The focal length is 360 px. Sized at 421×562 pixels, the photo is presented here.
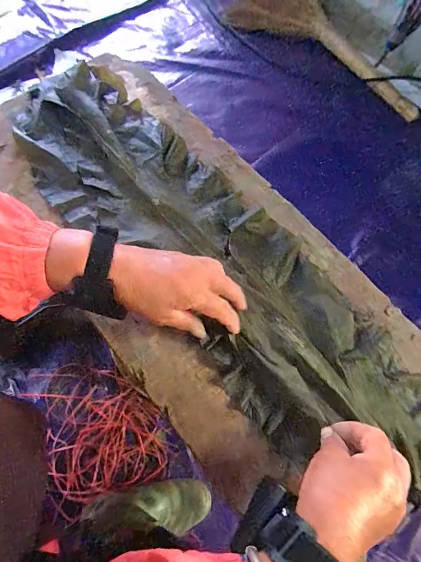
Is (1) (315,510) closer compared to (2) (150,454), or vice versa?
(1) (315,510)

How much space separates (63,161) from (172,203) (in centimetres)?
15.2

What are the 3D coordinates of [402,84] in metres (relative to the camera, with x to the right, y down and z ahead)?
(0.548, -0.561, 1.133)

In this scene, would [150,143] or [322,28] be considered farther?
[322,28]

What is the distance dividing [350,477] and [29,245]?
0.324 metres

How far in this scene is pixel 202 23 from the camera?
1209 mm

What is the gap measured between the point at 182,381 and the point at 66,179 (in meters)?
0.294

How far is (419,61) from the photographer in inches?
46.46

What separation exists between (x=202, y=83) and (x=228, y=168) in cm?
75.6

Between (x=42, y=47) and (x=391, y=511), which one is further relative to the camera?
(x=42, y=47)

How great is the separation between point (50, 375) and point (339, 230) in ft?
3.076

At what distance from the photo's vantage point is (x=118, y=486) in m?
0.659

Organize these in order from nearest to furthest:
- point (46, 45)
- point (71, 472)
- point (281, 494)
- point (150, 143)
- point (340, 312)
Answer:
point (281, 494) < point (340, 312) < point (150, 143) < point (71, 472) < point (46, 45)

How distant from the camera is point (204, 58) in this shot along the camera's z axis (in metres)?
1.176

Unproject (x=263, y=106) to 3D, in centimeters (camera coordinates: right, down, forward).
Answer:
(15.2, -50.9, 112.0)

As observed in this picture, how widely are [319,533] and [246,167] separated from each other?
422 mm

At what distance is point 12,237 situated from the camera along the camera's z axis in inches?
11.90

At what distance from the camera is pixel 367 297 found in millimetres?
459

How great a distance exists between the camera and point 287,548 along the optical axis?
0.825 feet

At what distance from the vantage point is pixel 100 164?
47.4 cm

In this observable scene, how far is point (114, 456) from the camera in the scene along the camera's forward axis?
67.7cm

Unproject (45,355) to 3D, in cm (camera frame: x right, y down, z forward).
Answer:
(-34.9, 15.9, 73.3)

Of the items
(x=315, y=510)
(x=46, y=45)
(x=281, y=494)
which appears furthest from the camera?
(x=46, y=45)
